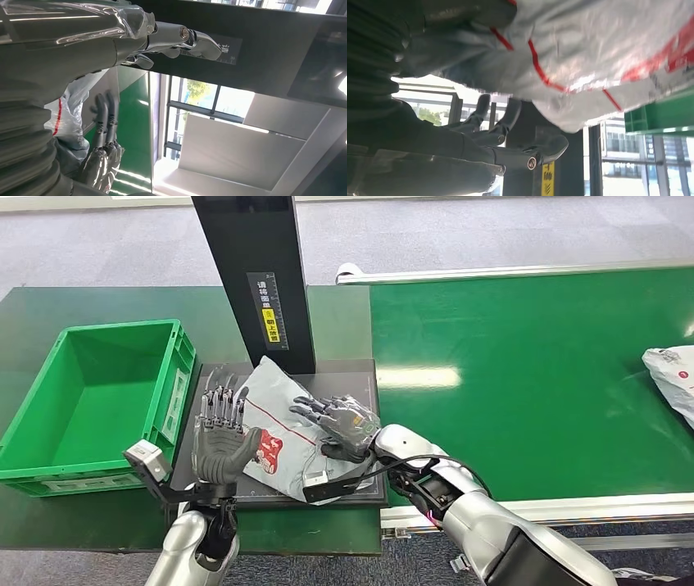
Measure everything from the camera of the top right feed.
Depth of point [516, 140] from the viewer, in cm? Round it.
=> 31
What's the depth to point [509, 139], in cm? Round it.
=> 31
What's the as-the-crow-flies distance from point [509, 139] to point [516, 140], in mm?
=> 13
